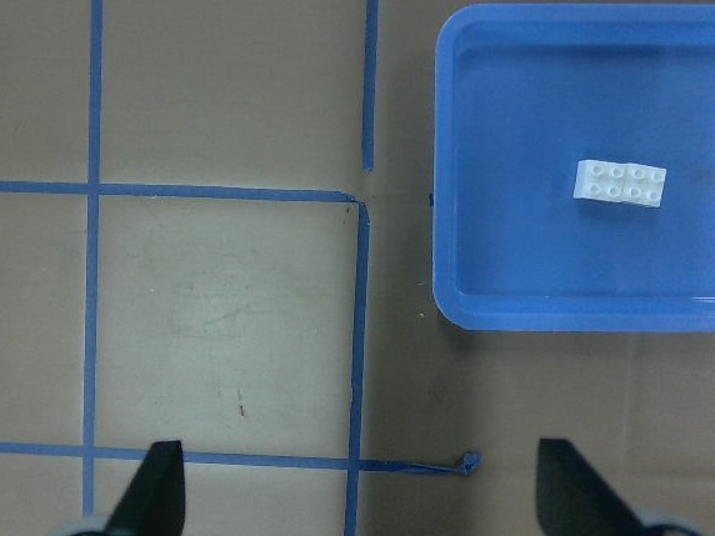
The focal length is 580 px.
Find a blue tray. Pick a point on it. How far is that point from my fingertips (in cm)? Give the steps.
Where the fingertips would meet: pixel (363, 446), depth ≈ 16.0 cm
Blue tray: pixel (546, 86), depth ≈ 49.8 cm
Forward = object depth − fingertip depth = 49.8 − 16.0 = 33.8 cm
Right of the fingertips ≈ 18.4 cm
Down from the fingertips ≈ -18.8 cm
Straight-line distance = √(forward² + right² + down²) = √(33.8² + 18.4² + (-18.8)²) = 42.8 cm
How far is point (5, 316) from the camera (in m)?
0.525
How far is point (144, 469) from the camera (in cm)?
12.8
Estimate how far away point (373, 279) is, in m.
0.514
